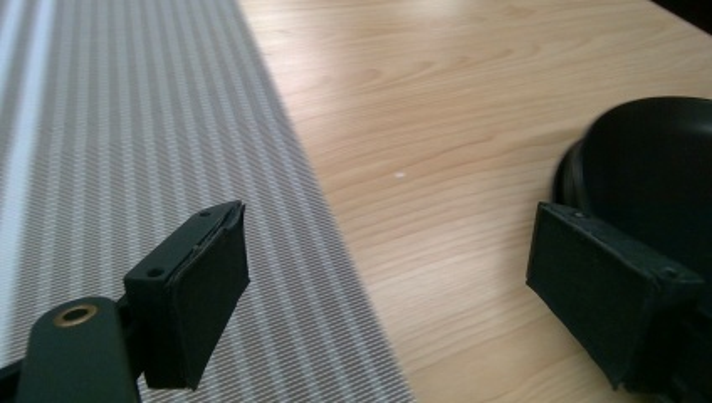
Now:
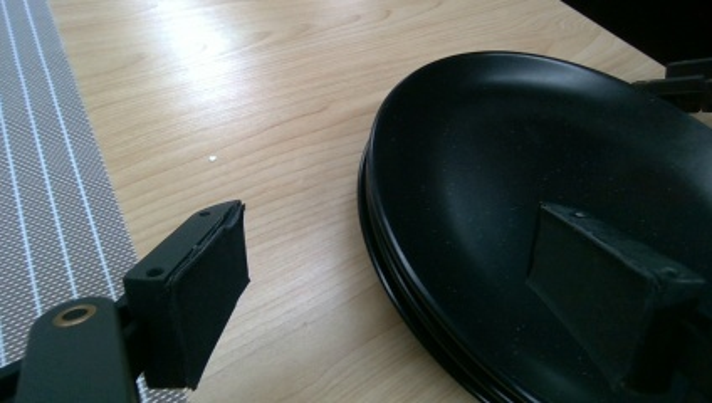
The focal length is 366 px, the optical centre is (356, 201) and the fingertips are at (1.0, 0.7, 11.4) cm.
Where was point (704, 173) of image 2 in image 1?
out of view
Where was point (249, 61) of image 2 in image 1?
[416, 88]
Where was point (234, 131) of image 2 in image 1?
[414, 152]
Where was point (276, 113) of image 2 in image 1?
[447, 138]
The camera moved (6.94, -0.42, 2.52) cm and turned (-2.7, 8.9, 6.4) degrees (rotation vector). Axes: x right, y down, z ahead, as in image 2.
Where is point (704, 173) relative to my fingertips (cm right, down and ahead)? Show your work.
Match in image 1: out of view, so can't triangulate
Depth: about 20.7 cm
Right of the camera: about 19.9 cm
Down from the camera: about -1.6 cm
From the fingertips = (right, down, depth) - fingertips = (19.9, -1.6, 20.7) - (1.0, 0.7, 11.4) = (18.9, -2.3, 9.3) cm
Between the fingers? no
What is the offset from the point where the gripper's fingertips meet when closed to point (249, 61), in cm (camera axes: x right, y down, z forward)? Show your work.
Match in image 1: (416, 88)
Lens distortion: small
With the camera's turn undone = (416, 88) rotated by (2.7, -8.9, -6.4) degrees = (345, 67)
Shift in x = 345 - 249 = 96 px
Pixels from centre = 345 - 356 = -11 px
Depth = (focal length * move right - pixels from centre * move ahead) / shift = (366 * 6.94 - (-11) * 2.52) / 96 = (2540.04 - (-27.72)) / 96 = 2567.76 / 96 = 26.7 cm
Right of the camera: about -7.9 cm
Down from the camera: about -10.4 cm
From the fingertips = (right, down, depth) - fingertips = (-7.9, -10.4, 26.7) - (1.0, 0.7, 11.4) = (-8.9, -11.1, 15.3) cm
Between the fingers? no
